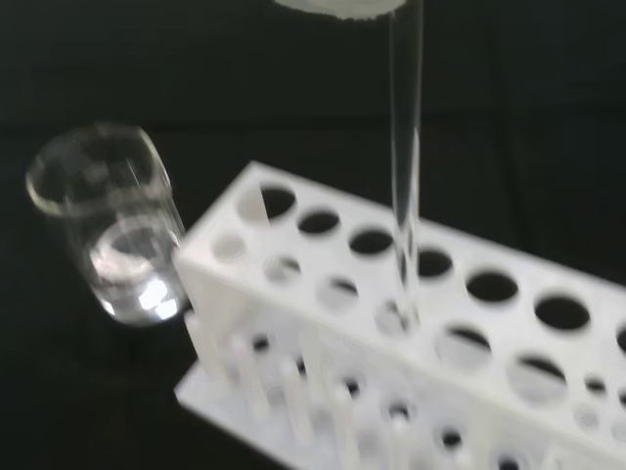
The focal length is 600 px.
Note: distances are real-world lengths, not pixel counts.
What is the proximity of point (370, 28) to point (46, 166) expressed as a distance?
34.9 centimetres

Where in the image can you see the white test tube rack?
(411, 343)

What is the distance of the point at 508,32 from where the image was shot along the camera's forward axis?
0.539 metres

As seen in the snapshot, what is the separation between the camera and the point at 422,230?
0.278 metres

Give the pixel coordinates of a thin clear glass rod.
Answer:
[406,166]

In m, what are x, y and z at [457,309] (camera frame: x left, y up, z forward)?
(-0.058, -0.030, 0.246)

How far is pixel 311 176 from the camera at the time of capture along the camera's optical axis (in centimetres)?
44.0

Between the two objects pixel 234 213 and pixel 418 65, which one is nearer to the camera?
pixel 234 213

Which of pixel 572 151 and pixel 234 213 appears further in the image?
pixel 572 151

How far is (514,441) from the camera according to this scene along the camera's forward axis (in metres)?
0.291

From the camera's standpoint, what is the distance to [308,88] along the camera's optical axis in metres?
0.514

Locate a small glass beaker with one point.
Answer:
[115,225]

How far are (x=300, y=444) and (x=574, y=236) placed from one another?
21.5 cm

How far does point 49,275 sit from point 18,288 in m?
0.021

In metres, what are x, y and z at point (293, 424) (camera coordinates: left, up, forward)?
(0.011, -0.093, 0.294)

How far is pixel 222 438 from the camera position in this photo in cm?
31.5

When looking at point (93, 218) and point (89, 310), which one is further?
point (89, 310)

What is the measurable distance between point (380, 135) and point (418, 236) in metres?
0.204

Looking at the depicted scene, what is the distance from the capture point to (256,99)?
51.1 cm

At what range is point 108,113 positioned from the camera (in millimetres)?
518
